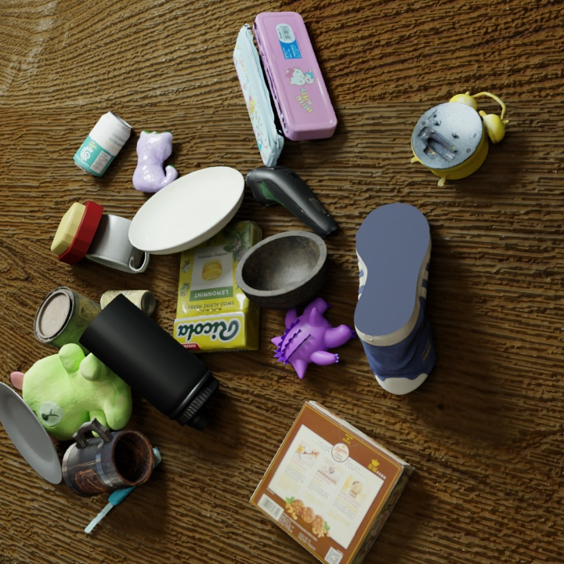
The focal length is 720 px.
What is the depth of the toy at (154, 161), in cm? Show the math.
Opposite edges: (155, 132), (155, 192)
Actual size: about 9.4 cm
Apparent size = 192 - 132 = 60 px
Distance = focal length * actual size / apparent size = 720 * 9.4 / 60 = 112.8 cm
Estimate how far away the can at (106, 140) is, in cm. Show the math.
Opposite edges: (122, 118), (85, 171)
Actual size: about 10.5 cm
Apparent size = sqrt((122 - 85)^2 + (171 - 118)^2) = 65 px
Distance = focal length * actual size / apparent size = 720 * 10.5 / 65 = 116.3 cm
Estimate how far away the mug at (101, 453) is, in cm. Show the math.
Opposite edges: (62, 458), (153, 458)
Actual size: about 12.5 cm
Apparent size = 153 - 62 = 91 px
Distance = focal length * actual size / apparent size = 720 * 12.5 / 91 = 98.9 cm
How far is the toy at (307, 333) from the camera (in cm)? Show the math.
Opposite edges: (274, 356), (328, 305)
Actual size: about 9.3 cm
Apparent size = sqrt((328 - 274)^2 + (356 - 305)^2) = 74 px
Distance = focal length * actual size / apparent size = 720 * 9.3 / 74 = 90.5 cm
